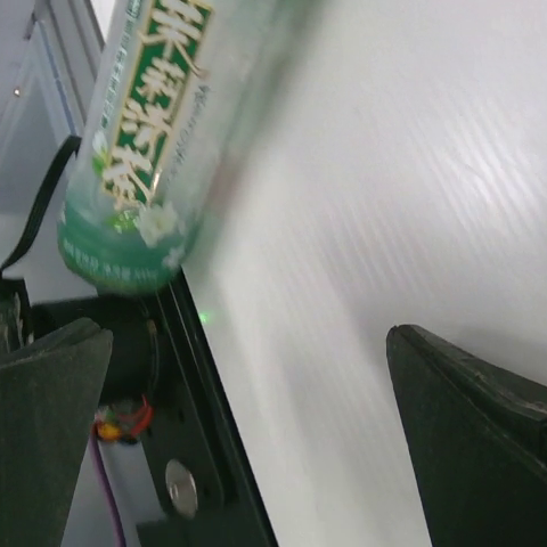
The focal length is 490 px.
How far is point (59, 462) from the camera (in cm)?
11.3
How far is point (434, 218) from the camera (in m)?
0.163
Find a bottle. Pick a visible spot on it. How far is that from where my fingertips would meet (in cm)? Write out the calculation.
Where the fingertips would meet: pixel (246, 332), depth: about 14.9 cm
Bottle: pixel (179, 56), depth: about 17.8 cm
Ahead = object depth - fingertip depth = 17.8 - 14.9 = 2.9 cm
Right of the fingertips: about -2.5 cm
Down from the fingertips: about -9.6 cm
Straight-line distance = sqrt(ahead^2 + right^2 + down^2) = sqrt(2.9^2 + (-2.5)^2 + (-9.6)^2) = 10.3 cm
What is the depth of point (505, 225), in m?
0.147
